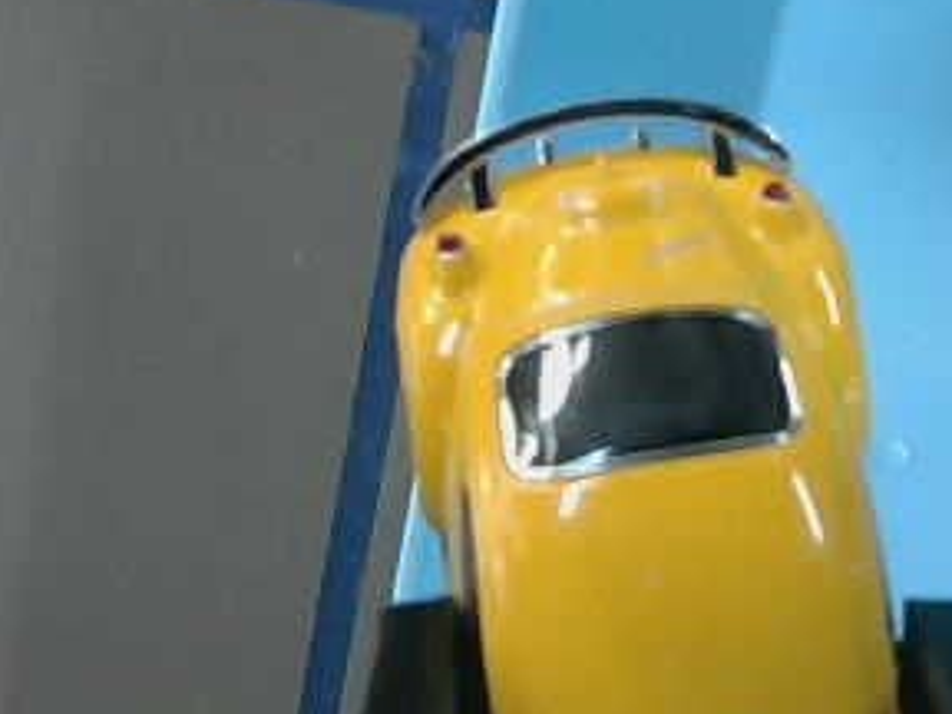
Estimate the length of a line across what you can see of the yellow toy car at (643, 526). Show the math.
True size ≈ 3.9 cm
Edge pixels: (447, 548), (868, 503)
Size in the image = sqrt((868 - 447)^2 + (548 - 503)^2) = 423 px
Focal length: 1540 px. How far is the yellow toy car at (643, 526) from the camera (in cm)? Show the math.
Distance = focal length * true size / size in the image = 1540 * 3.9 / 423 = 14.2 cm
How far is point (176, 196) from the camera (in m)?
0.36
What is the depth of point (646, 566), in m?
0.13
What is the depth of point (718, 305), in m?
0.14
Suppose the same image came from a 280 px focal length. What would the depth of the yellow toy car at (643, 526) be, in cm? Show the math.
Distance = focal length * true size / size in the image = 280 * 3.9 / 423 = 2.6 cm
